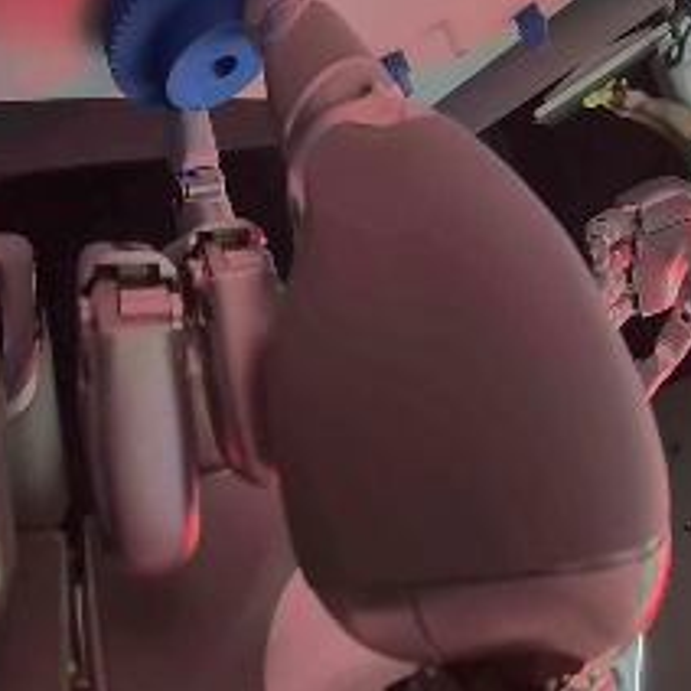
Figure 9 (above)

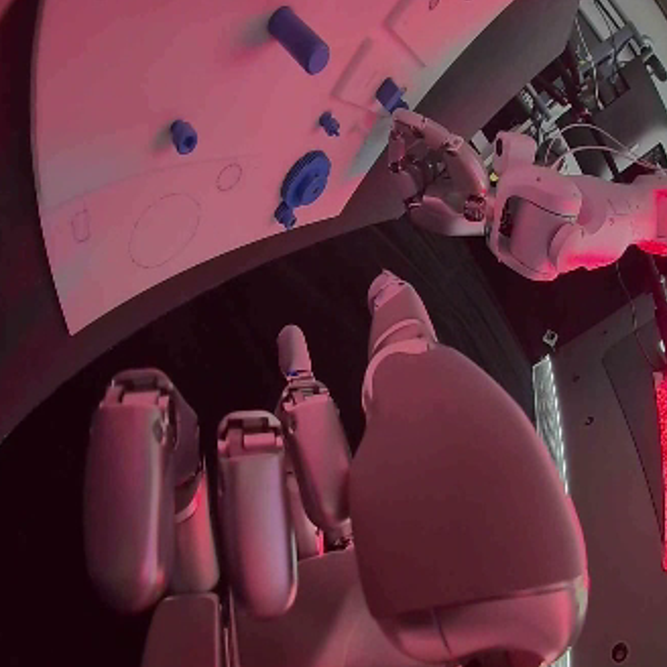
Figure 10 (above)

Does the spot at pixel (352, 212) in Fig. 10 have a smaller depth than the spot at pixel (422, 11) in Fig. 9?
No
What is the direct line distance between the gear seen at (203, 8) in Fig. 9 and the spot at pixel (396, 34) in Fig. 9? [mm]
135 millimetres
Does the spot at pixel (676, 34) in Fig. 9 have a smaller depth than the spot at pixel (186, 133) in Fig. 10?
No
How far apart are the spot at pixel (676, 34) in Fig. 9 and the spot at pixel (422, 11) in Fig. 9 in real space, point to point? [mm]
1585 millimetres
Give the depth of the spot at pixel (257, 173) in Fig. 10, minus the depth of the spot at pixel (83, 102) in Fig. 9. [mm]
104 millimetres
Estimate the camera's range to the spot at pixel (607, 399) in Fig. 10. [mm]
1290 millimetres
